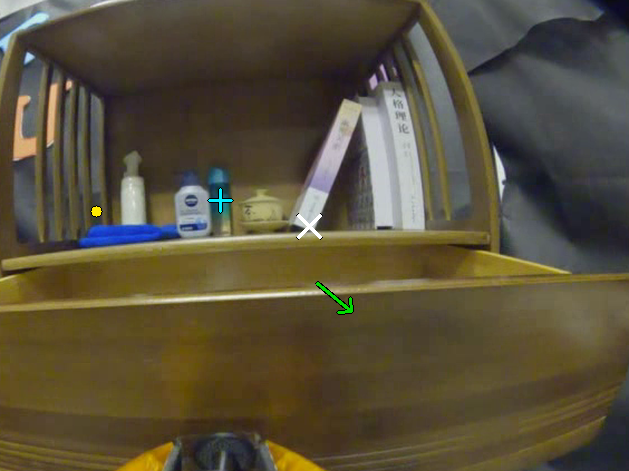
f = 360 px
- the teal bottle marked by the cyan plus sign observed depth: 615 mm
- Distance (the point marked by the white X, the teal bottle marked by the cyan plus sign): 206 mm
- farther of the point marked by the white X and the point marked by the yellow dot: the point marked by the yellow dot
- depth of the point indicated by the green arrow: 134 mm
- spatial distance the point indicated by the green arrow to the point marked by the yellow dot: 609 mm
